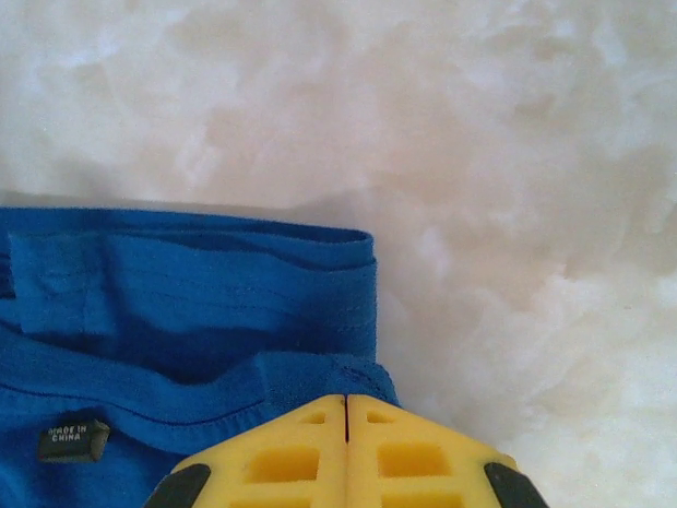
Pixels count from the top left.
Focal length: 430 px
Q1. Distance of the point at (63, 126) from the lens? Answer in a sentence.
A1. The point at (63, 126) lies at roughly 145 mm from the camera.

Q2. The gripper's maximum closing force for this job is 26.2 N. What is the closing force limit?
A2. The maximum closing force is 26.2 N.

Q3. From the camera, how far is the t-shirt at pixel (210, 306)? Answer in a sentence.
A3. The estimated depth of the t-shirt at pixel (210, 306) from the camera is 132 mm.

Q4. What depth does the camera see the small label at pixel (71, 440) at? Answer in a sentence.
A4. Relative to the camera, the small label at pixel (71, 440) sits at a depth of 129 mm.

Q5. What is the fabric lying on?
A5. A pale marbled surface

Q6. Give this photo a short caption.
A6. Gripper above folded blue fabric

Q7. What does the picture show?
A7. Yellow gripper fingers are over the edge of a folded blue cloth garment with a small dark tag, on a cream marbled surface.

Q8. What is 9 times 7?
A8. It's 63

